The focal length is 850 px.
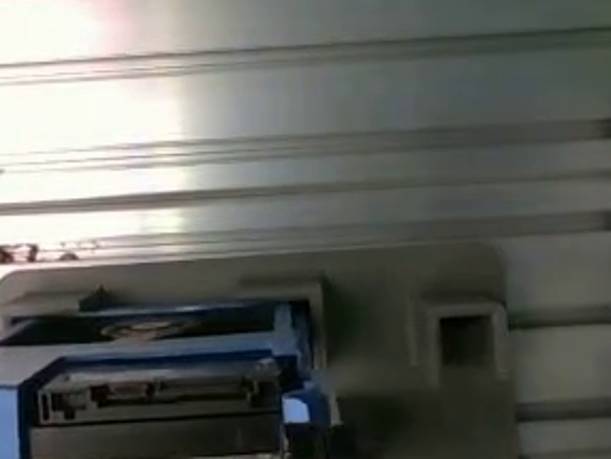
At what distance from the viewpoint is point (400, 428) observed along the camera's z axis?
371 millimetres

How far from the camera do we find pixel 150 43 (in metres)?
0.36

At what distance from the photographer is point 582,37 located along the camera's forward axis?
36.7cm

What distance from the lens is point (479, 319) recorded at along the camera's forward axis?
1.124ft

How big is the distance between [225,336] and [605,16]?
0.732 feet

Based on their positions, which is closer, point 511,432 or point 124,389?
point 124,389

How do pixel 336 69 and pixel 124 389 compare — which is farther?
pixel 336 69

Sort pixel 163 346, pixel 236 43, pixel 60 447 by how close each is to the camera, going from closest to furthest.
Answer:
pixel 60 447 → pixel 163 346 → pixel 236 43

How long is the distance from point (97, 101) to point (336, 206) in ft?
0.38

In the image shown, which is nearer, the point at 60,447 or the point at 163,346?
the point at 60,447

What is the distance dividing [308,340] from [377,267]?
2.34 inches

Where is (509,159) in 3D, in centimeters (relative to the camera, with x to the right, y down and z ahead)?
(8.8, -3.1, 37.0)

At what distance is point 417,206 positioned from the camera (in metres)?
0.37

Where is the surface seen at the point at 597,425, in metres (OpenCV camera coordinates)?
(0.124, 0.083, 0.377)

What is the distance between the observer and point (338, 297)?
36.7 cm

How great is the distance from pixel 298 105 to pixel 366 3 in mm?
54

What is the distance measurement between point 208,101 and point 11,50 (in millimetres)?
91

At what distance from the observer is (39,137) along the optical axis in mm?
366

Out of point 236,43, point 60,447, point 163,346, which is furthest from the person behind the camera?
point 236,43

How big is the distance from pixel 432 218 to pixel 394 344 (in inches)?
2.22

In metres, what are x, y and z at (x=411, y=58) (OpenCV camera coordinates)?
(0.046, -0.075, 0.367)

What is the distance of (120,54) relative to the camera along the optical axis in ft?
1.20

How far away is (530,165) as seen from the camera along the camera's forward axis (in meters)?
0.37
